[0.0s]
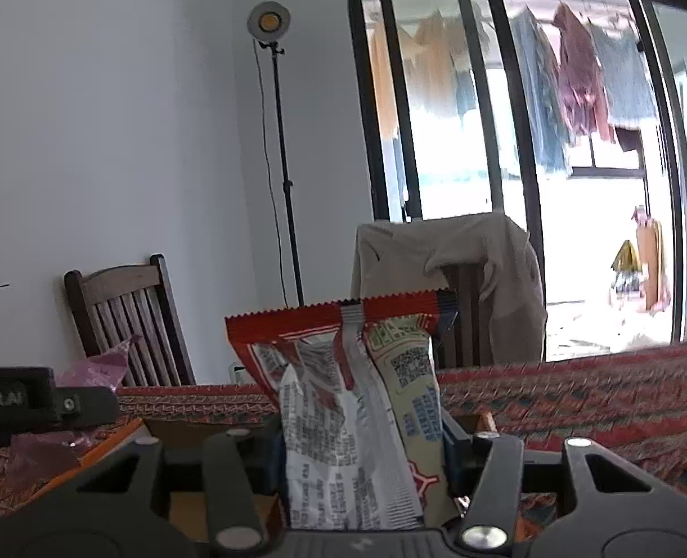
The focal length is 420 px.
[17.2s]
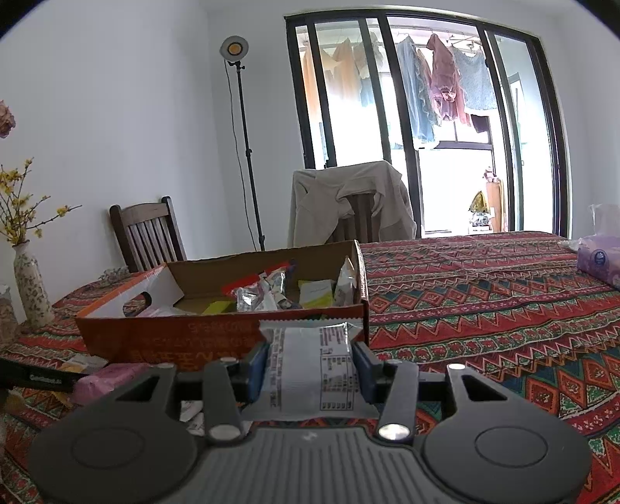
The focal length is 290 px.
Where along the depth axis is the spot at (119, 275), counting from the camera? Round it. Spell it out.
two feet

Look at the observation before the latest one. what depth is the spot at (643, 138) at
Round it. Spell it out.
nine feet

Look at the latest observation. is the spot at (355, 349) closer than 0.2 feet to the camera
no

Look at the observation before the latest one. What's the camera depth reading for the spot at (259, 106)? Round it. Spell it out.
six feet

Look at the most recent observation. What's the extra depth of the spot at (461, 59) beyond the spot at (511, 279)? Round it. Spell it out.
five feet

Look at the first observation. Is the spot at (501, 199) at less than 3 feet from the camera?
no

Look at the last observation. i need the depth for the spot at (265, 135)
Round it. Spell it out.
six feet

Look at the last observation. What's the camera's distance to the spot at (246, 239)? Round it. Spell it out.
seven feet

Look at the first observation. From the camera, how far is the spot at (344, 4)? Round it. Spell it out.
six feet

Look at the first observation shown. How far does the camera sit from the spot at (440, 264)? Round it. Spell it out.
four feet

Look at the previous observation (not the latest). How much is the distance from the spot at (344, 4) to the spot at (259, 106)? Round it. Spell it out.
two feet

